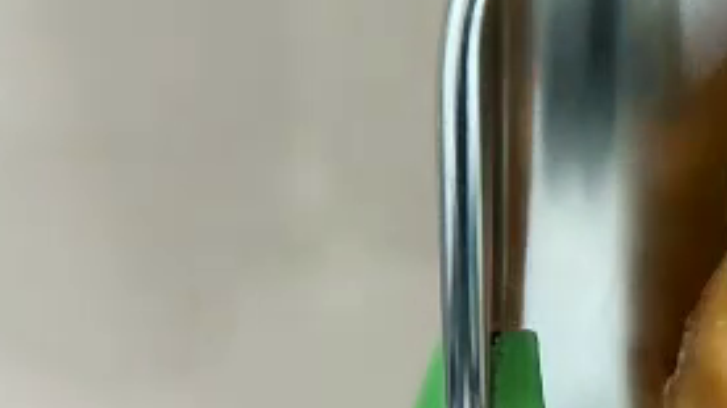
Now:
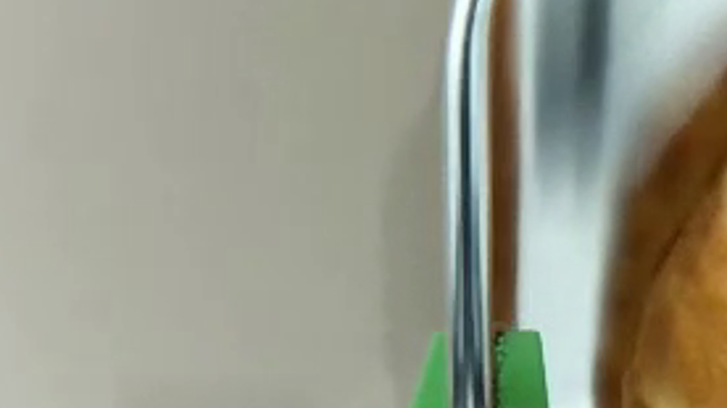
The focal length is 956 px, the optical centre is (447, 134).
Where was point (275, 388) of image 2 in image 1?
out of view
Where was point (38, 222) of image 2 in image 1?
out of view
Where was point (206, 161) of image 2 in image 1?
out of view
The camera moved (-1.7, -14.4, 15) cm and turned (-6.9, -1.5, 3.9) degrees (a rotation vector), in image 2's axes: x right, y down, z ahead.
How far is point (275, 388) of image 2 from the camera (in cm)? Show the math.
In image 1: out of view, so can't triangulate
Depth by eye ≈ 18.8 cm
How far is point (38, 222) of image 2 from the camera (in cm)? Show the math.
In image 1: out of view, so can't triangulate
Depth by eye ≈ 16.9 cm
